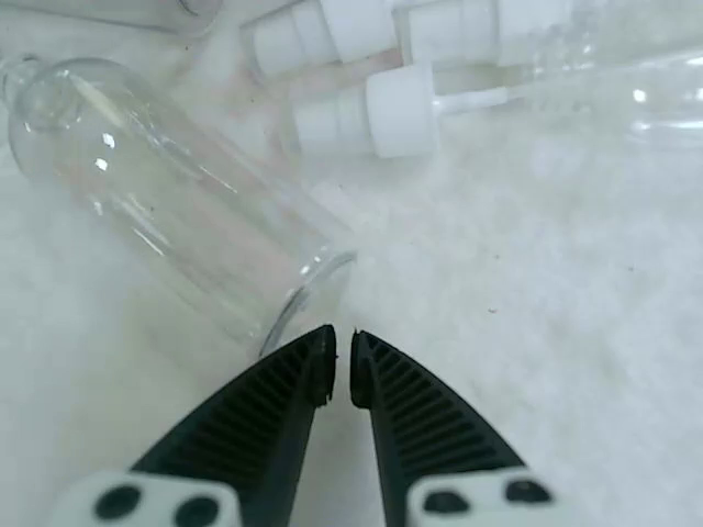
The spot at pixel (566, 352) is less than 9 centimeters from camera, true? nope
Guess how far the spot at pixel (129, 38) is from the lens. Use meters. Looks like 0.155 meters.
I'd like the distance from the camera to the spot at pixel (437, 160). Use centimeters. The camera is 14.0 centimeters from the spot at pixel (437, 160).
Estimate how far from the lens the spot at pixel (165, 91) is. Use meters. 0.154 meters, roughly.
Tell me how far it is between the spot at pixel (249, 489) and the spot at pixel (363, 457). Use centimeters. Around 6.6 centimeters.
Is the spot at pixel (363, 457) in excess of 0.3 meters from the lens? nope
